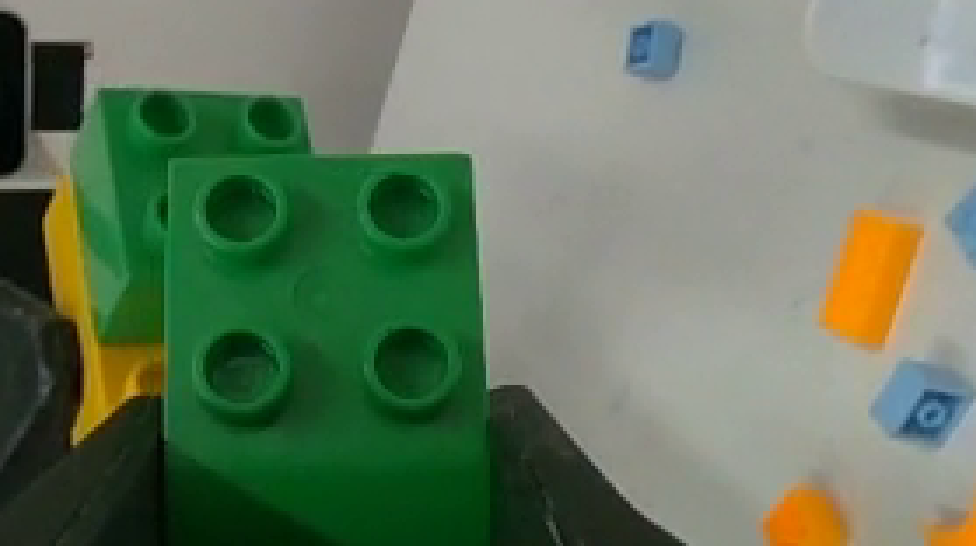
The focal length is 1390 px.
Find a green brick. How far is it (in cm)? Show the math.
Location: (327, 337)
Edges: (170, 402), (485, 393)
Apparent size = sqrt((485 - 170)^2 + (402 - 393)^2) = 315 px
True size ≈ 3.0 cm
Depth = focal length * true size / apparent size = 1390 * 3.0 / 315 = 13.2 cm
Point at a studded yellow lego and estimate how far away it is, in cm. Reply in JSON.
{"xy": [117, 369], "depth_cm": 19.6}
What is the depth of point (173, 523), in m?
0.130
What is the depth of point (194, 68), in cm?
73.7
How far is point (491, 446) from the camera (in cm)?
13.0
